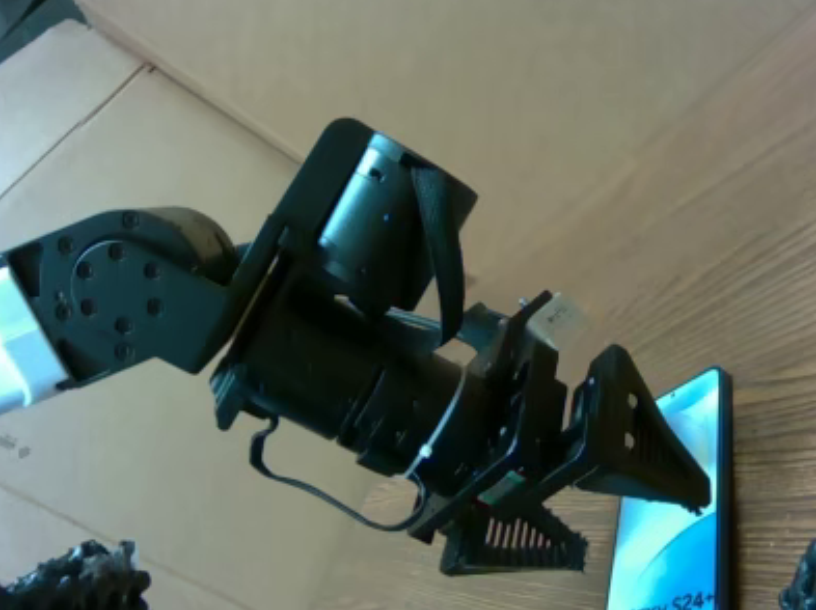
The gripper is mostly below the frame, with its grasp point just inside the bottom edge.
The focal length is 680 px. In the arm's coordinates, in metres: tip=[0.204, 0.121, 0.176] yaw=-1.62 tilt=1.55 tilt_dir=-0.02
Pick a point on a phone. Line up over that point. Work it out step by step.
Phone: at (667, 604)
Where the gripper would land: below the image
Error right in the image ≈ -0.094 m
Error up in the image ≈ 0.159 m
Image right, in the arm's axes = (cos(yaw), sin(yaw)) = (cos(-1.62), sin(-1.62)) = (-0.049, -0.999)
Image up, in the arm's axes = (-sin(yaw), cos(yaw)) = (0.999, -0.049)
Move = error right * image right + error up * image up = -0.094 * (-0.049, -0.999) + 0.159 * (0.999, -0.049) = (0.163, 0.086) m
Goal = tip + move = (0.204, 0.121) + (0.163, 0.086) = (0.367, 0.207) m
Distance to move = sqrt(0.163^2 + 0.086^2) = 0.184 m
Already lined up (within 0.02 m)? 0.184 >= 0.02, so no
